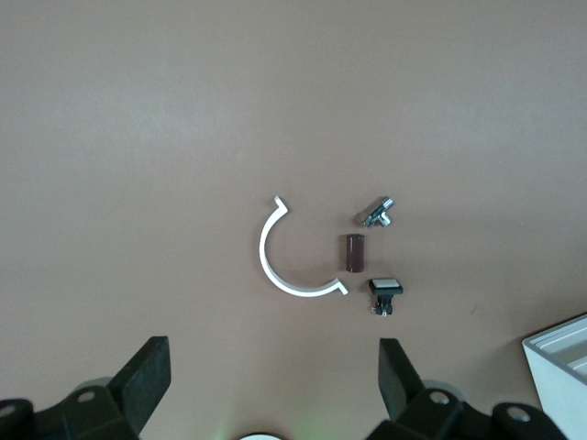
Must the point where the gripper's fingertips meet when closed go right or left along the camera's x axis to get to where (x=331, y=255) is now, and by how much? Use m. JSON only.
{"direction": "right", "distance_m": 0.070}

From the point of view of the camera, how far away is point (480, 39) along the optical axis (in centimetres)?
56.1

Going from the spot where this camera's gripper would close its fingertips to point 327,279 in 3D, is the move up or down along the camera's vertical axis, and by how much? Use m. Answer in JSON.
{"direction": "down", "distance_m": 0.033}

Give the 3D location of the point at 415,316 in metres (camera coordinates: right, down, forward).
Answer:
(0.213, 0.167, 0.637)

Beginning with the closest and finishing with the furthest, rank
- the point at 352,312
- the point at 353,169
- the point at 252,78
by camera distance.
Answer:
the point at 252,78 < the point at 353,169 < the point at 352,312

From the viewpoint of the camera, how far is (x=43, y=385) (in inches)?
24.12

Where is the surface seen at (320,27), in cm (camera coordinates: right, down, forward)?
(3.7, -30.1, 54.3)

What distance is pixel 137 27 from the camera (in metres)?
0.526

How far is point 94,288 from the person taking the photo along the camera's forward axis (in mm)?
589

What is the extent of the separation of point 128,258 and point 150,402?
507 millimetres

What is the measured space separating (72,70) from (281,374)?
60.0cm

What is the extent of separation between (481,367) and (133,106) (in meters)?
0.760

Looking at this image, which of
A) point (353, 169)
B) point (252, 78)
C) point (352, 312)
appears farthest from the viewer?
point (352, 312)

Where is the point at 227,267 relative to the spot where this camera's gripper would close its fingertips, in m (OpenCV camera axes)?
(-0.106, 0.011, 0.433)

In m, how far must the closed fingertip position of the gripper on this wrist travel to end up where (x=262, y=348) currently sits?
0.492

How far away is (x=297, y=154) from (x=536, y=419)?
1.673 feet

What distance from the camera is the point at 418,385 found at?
0.387 feet

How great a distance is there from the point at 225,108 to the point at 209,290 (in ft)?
0.980

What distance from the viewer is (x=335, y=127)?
1.871 ft

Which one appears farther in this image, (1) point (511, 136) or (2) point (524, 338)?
(2) point (524, 338)

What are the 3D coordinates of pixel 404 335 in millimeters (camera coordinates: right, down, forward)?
(196, 201, 642)

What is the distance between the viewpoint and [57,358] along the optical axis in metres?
0.606

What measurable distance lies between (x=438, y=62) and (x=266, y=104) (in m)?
0.283

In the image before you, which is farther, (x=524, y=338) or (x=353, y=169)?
(x=524, y=338)

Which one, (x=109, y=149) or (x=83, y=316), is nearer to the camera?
(x=109, y=149)

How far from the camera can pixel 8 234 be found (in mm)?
565

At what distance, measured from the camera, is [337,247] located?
1.983 ft
